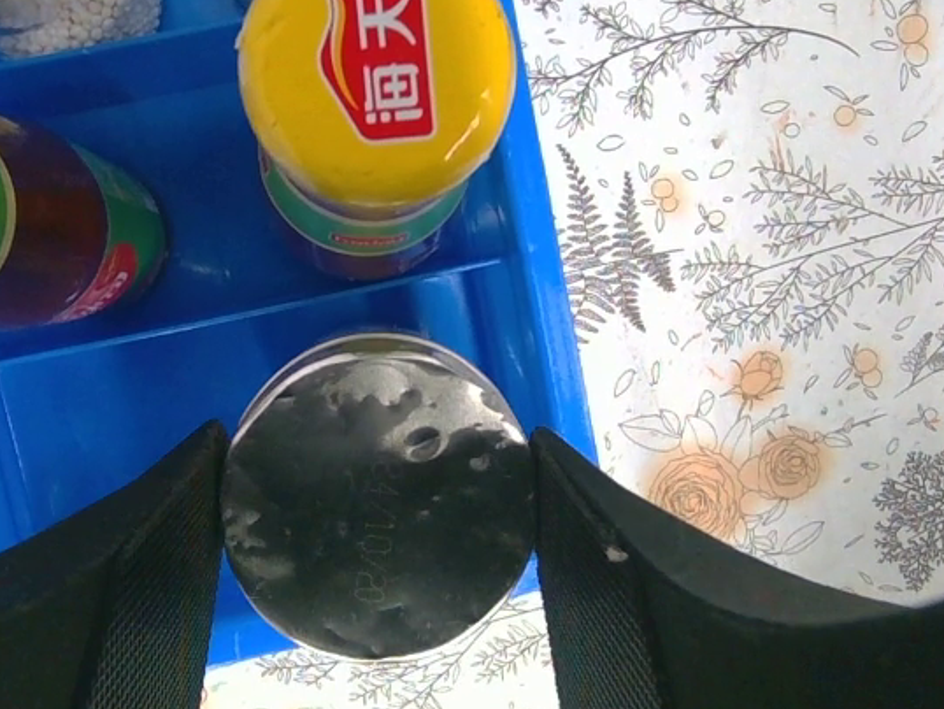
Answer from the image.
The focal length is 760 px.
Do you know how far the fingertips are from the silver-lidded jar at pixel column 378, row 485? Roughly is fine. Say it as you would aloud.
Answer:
Two centimetres
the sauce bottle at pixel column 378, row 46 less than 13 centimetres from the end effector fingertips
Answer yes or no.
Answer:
Yes
